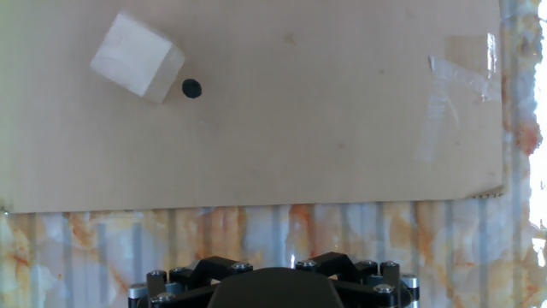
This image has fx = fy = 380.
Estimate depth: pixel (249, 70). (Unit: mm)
Somewhere near 437 mm.
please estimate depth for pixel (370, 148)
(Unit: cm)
Close to 44.2 cm.
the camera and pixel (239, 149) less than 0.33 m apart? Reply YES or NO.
NO
